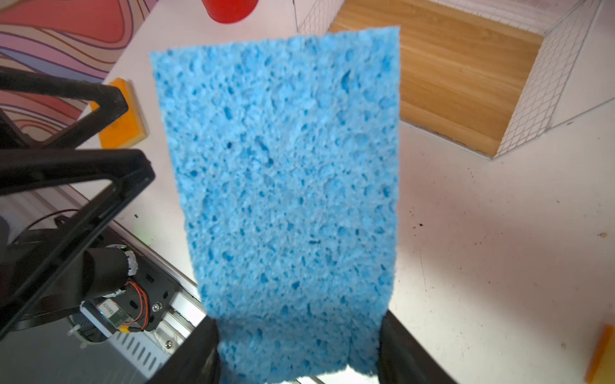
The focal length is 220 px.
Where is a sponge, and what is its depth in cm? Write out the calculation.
Pixel: (286, 199)
Opposite edges: (185, 219), (398, 199)
Apparent span = sqrt((398 - 185)^2 + (219 - 199)^2) = 214 px
Actual span ≈ 7.3 cm
Distance = focal length * actual span / apparent span = 220 * 7.3 / 214 = 7.5 cm
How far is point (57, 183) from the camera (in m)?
0.076
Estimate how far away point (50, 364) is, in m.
0.320
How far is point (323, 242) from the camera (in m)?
0.076
